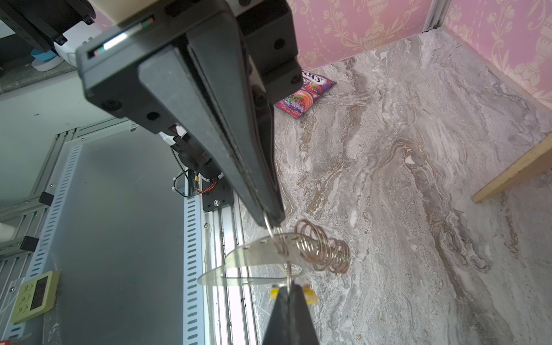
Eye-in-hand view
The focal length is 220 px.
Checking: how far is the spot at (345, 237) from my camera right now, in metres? 0.408 m
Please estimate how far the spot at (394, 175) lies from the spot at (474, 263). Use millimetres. 192 mm
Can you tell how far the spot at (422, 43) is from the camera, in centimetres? 62.6 cm
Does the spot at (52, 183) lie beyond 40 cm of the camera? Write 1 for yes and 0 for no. 1
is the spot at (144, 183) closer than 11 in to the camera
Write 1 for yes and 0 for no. 0
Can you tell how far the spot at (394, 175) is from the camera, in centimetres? 44.6 cm
